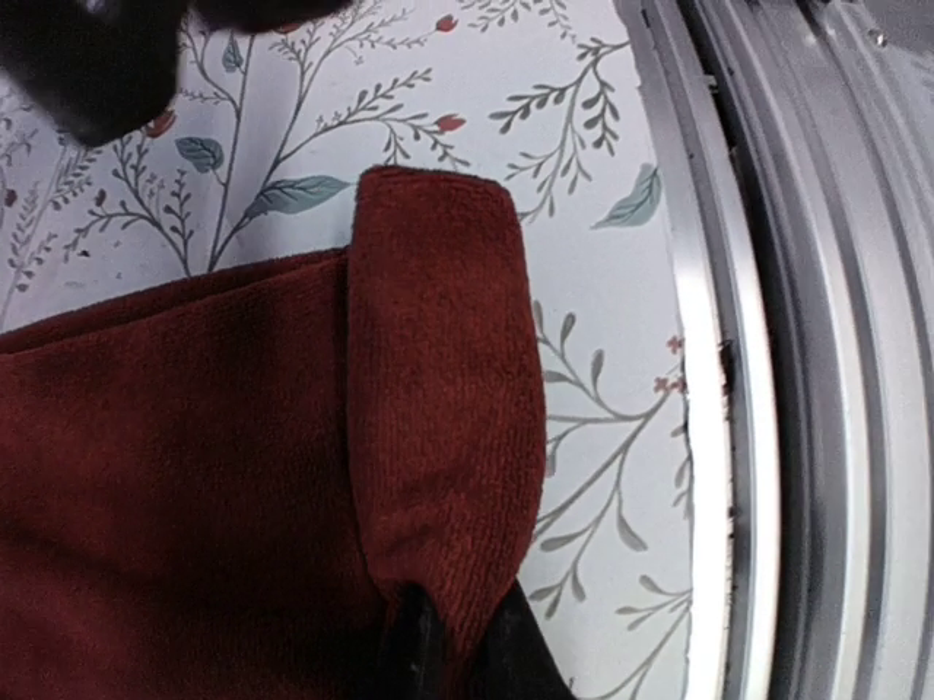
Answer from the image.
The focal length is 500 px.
[INFO] lateral correction for the towel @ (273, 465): left
[INFO] the towel distance along gripper axis: 0.02 m
